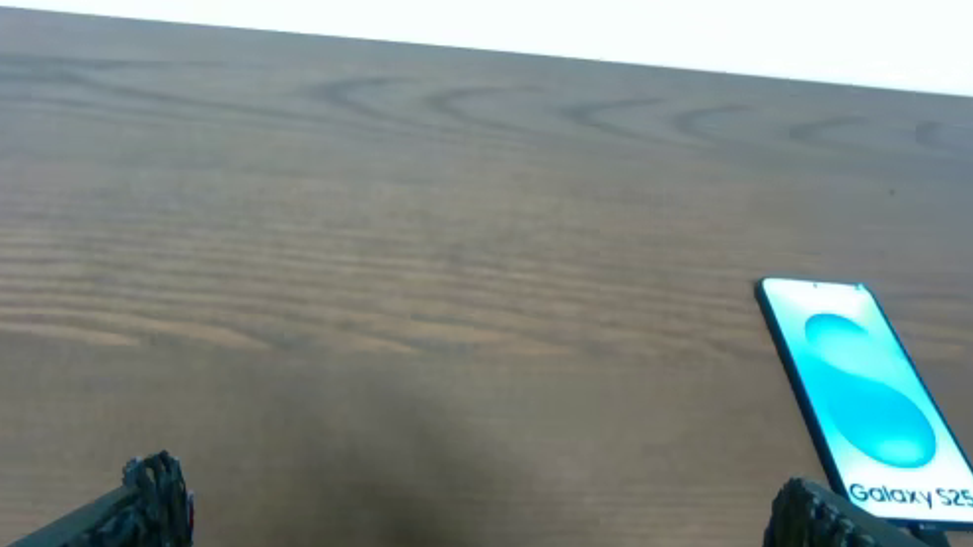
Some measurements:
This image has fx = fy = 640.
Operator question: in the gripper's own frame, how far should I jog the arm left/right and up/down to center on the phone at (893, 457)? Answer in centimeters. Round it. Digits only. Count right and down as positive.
(21, 14)
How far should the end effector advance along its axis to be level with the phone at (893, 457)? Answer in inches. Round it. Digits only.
7
